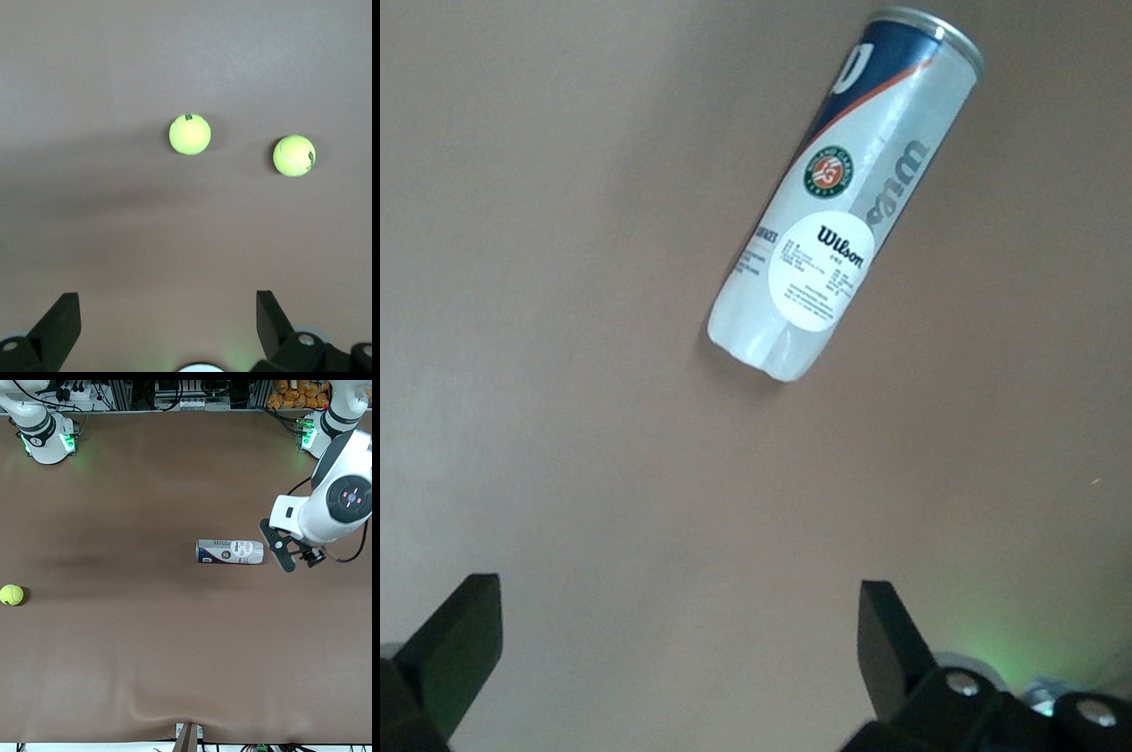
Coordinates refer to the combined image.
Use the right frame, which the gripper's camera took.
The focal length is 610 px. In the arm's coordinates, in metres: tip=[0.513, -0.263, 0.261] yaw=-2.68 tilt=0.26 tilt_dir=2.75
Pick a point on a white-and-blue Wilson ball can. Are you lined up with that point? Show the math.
White-and-blue Wilson ball can: pixel (839, 203)
Going straight down, the gripper lands at: (636, 368)
Offset right in the image ~ 0.115 m
Offset up in the image ~ 0.106 m
Image right, in the arm's axes = (cos(yaw), sin(yaw)) = (cos(-2.68), sin(-2.68)) = (-0.895, -0.445)
Image up, in the arm's axes = (-sin(yaw), cos(yaw)) = (0.445, -0.895)
Move = offset right * image right + offset up * image up = 0.115 * (-0.895, -0.445) + 0.106 * (0.445, -0.895) = (-0.056, -0.146) m
Goal = tip + move = (0.513, -0.263) + (-0.056, -0.146) = (0.457, -0.409) m
Distance to move = sqrt((-0.056)**2 + (-0.146)**2) = 0.156 m
Lined up (within 0.02 m)? 0.156 >= 0.02, so no
